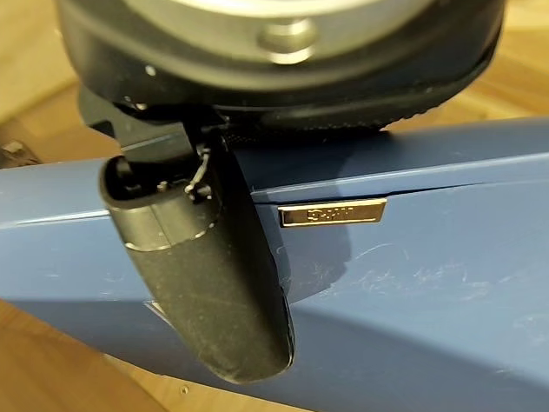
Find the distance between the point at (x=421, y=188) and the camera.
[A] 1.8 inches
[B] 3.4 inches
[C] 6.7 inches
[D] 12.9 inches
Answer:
[B]
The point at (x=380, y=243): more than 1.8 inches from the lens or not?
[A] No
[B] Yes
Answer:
[B]
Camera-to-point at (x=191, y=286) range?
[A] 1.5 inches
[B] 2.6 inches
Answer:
[B]
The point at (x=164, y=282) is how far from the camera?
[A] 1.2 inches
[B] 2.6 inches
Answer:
[B]
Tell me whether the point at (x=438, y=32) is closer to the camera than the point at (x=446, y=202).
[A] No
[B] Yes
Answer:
[B]
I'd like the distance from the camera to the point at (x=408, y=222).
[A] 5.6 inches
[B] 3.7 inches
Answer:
[B]
